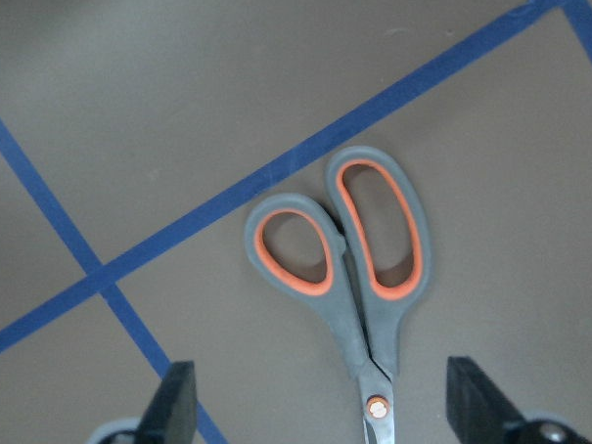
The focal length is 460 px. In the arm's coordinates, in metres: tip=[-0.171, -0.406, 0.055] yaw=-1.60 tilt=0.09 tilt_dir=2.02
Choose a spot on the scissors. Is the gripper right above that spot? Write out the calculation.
Scissors: at (371, 360)
Spot straight below the gripper: (320, 315)
Offset right in the image ≈ 0.024 m
Offset up in the image ≈ -0.023 m
Image right, in the arm's axes = (cos(yaw), sin(yaw)) = (cos(-1.60), sin(-1.60)) = (-0.029, -1.000)
Image up, in the arm's axes = (-sin(yaw), cos(yaw)) = (1.000, -0.029)
Move = offset right × image right + offset up × image up = 0.024 × (-0.029, -1.000) + (-0.023) × (1.000, -0.029) = (-0.024, -0.023) m
Target = tip + move = (-0.171, -0.406) + (-0.024, -0.023) = (-0.195, -0.429) m
Distance to move = √((-0.024)² + (-0.023)²) = 0.033 m
Lined up (within 0.02 m)? 0.033 ≥ 0.02, so no
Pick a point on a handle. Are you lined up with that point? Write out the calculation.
Handle: at (384, 316)
Spot straight below the gripper: (320, 315)
Offset right in the image ≈ 0.029 m
Offset up in the image ≈ 0.000 m
Image right, in the arm's axes = (cos(yaw), sin(yaw)) = (cos(-1.60), sin(-1.60)) = (-0.029, -1.000)
Image up, in the arm's axes = (-sin(yaw), cos(yaw)) = (1.000, -0.029)
Move = offset right × image right + offset up × image up = 0.029 × (-0.029, -1.000) + 0.000 × (1.000, -0.029) = (-0.001, -0.029) m
Target = tip + move = (-0.171, -0.406) + (-0.001, -0.029) = (-0.172, -0.435) m
Distance to move = √((-0.001)² + (-0.029)²) = 0.029 m
Lined up (within 0.02 m)? 0.029 ≥ 0.02, so no
